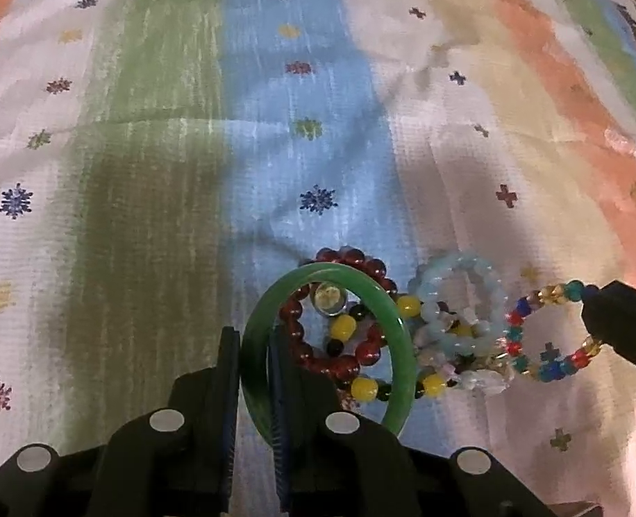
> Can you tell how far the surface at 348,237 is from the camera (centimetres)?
25.2 centimetres.
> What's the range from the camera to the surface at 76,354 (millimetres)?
That's 189 millimetres.
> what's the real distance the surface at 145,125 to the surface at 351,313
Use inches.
About 7.0 inches apart.
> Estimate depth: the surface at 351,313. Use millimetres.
It's about 234 millimetres away.
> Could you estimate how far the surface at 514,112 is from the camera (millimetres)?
Somewhere near 329 millimetres.
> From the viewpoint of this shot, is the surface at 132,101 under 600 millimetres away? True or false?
true
